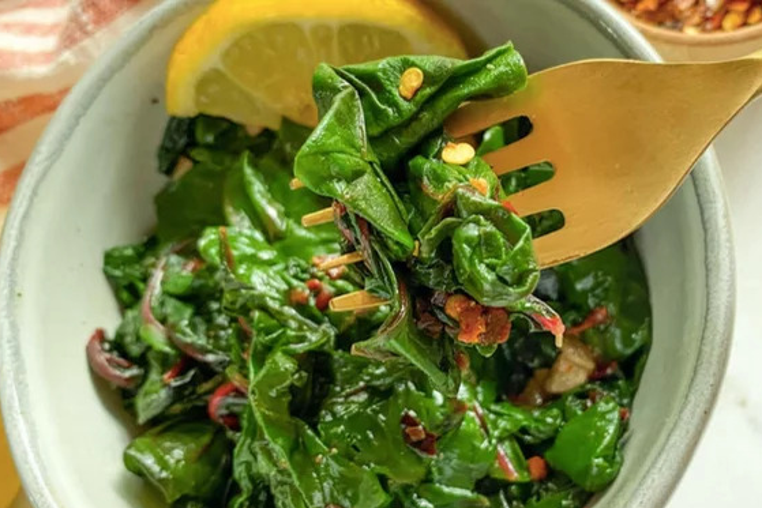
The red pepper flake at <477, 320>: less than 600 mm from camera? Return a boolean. True
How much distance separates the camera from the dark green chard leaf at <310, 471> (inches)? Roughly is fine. 11 in
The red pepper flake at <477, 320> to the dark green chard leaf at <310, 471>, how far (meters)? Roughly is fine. 0.05 m
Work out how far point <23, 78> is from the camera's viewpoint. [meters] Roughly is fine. 0.33 m
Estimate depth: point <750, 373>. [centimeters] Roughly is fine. 32 cm
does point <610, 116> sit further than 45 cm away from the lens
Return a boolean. False
